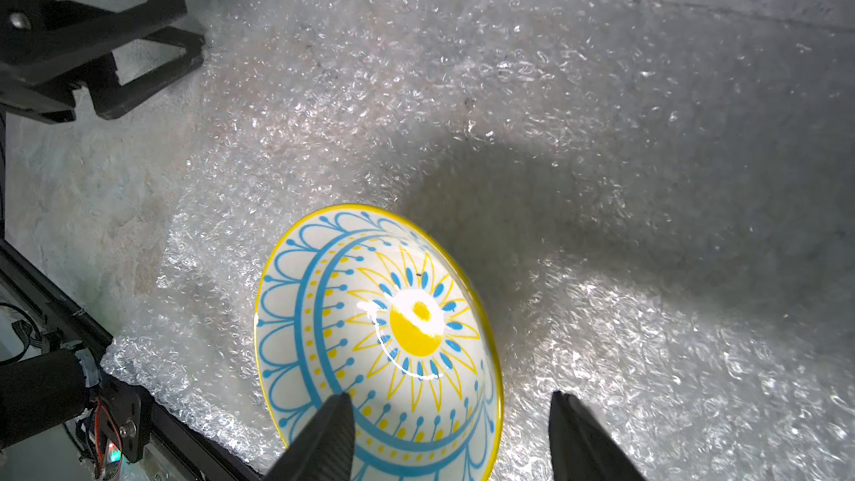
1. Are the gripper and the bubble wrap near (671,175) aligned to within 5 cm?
no
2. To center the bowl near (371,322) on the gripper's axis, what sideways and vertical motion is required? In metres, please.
It's 0.034 m to the left and 0.035 m down.
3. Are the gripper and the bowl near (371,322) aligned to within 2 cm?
no
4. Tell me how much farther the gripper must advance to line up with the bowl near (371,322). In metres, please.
0.071 m.
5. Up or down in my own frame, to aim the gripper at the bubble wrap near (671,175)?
You'd move up.
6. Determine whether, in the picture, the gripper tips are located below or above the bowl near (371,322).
The gripper tips appear below the bowl near (371,322) in the picture.
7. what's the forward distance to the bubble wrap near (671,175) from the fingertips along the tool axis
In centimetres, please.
It's 7.1 cm.
